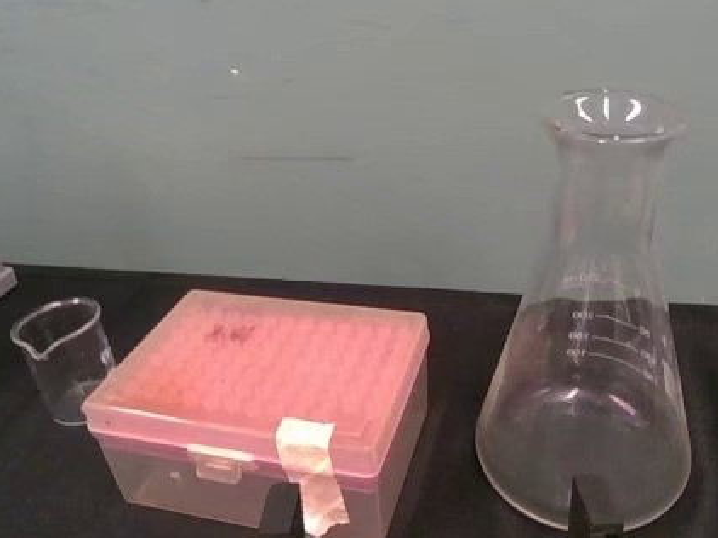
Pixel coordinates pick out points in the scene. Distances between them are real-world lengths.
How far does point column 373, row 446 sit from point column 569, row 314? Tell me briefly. Just about 7.8 cm.
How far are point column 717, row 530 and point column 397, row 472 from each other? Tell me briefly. Approximately 12.0 cm.
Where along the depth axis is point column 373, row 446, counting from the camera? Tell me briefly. Approximately 22.4 cm.
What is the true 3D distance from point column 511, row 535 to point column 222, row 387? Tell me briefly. Around 12.3 cm.
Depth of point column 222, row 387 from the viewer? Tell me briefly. Maybe 26.3 cm.
